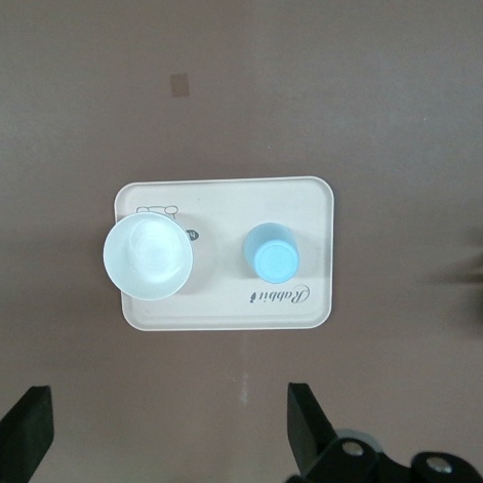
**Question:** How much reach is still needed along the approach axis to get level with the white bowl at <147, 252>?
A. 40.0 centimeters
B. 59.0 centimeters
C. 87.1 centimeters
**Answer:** A. 40.0 centimeters

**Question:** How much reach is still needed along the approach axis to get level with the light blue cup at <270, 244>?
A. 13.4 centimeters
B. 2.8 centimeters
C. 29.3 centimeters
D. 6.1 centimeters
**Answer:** C. 29.3 centimeters

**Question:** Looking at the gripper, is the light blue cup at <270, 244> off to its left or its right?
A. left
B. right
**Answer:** B. right

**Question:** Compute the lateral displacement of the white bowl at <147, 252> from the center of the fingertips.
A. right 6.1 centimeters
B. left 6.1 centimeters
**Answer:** B. left 6.1 centimeters

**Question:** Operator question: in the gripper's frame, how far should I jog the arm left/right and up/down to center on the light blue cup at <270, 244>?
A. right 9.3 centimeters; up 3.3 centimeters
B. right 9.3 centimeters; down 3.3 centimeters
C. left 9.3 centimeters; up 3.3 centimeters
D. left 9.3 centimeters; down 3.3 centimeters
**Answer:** A. right 9.3 centimeters; up 3.3 centimeters

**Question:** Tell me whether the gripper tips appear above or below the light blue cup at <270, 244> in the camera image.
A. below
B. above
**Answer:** A. below

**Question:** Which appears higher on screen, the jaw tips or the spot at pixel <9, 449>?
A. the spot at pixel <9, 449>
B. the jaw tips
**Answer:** B. the jaw tips

